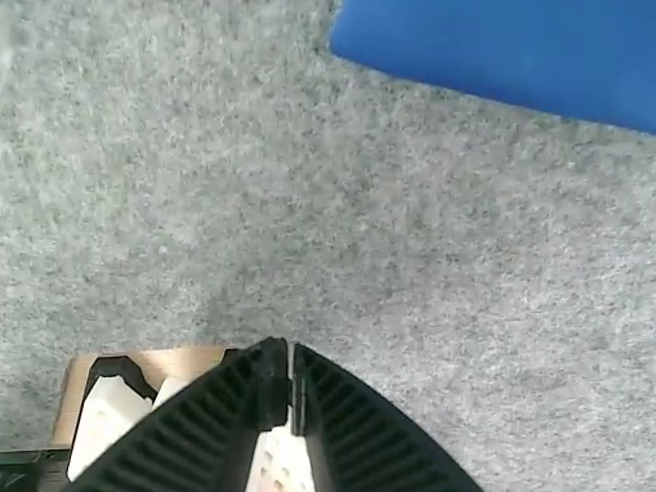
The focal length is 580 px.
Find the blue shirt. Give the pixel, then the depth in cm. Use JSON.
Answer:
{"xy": [548, 22], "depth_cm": 14.3}

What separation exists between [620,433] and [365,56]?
0.601 feet

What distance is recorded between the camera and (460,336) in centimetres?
21.5

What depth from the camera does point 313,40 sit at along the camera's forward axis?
0.169 meters

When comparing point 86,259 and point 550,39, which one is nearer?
point 550,39

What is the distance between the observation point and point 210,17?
0.550ft

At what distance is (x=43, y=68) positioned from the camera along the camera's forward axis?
0.586ft

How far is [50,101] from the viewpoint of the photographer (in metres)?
0.183

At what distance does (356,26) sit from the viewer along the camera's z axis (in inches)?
5.88

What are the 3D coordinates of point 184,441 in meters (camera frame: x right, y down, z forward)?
(-0.024, 0.033, 0.097)

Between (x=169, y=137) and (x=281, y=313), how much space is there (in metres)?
0.074

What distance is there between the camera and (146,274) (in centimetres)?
21.1

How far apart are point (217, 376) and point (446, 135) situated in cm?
10.5

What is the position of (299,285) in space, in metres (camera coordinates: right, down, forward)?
(-0.010, 0.014, 0.209)

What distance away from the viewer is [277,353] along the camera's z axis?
128 millimetres

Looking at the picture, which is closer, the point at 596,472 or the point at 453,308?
the point at 453,308

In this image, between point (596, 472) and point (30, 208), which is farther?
point (596, 472)

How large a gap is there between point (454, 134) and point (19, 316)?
0.176 m
